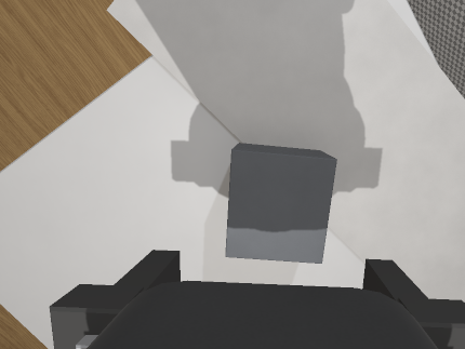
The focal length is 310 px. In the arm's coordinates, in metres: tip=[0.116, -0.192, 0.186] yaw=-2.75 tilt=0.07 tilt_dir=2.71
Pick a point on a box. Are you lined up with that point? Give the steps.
Box: pixel (279, 203)
Where the gripper would land: (268, 210)
Gap right in the image ≈ 0.009 m
Gap up in the image ≈ 0.006 m
Image right, in the arm's axes = (cos(yaw), sin(yaw)) = (cos(-2.75), sin(-2.75)) = (-0.924, -0.382)
Image up, in the arm's axes = (-sin(yaw), cos(yaw)) = (0.382, -0.924)
Move = gap right * image right + gap up * image up = 0.009 * (-0.924, -0.382) + 0.006 * (0.382, -0.924) = (-0.006, -0.009) m
Goal = tip + move = (0.116, -0.192) + (-0.006, -0.009) = (0.110, -0.201) m
Distance to move = sqrt((-0.006)^2 + (-0.009)^2) = 0.011 m
Lined up (within 0.02 m)? 0.011 < 0.02, so yes
